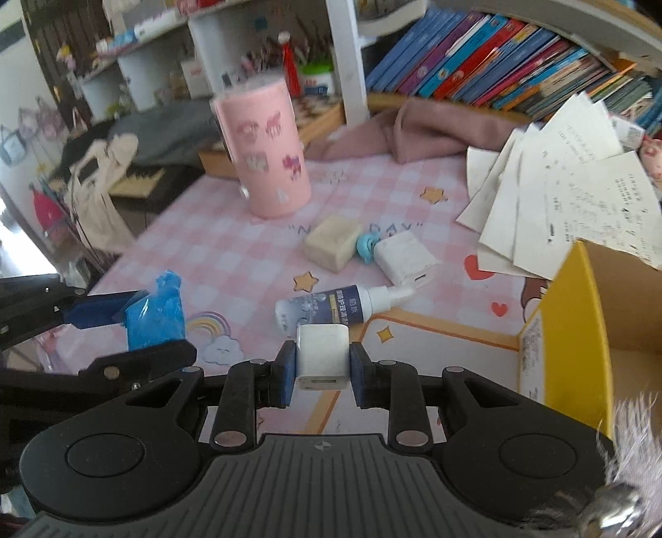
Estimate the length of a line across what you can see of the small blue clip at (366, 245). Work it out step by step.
True size ≈ 2.9 cm
Opposite edges: (362, 259), (371, 232)
Size in pixels = sqrt((371 - 362)^2 + (259 - 232)^2) = 28 px
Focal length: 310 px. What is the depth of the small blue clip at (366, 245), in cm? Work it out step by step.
Depth = focal length * true size / size in pixels = 310 * 2.9 / 28 = 32.1 cm
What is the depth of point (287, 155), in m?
0.328
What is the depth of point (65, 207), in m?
0.718
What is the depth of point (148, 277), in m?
0.355
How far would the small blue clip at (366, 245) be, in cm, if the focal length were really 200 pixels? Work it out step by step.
Depth = focal length * true size / size in pixels = 200 * 2.9 / 28 = 20.7 cm
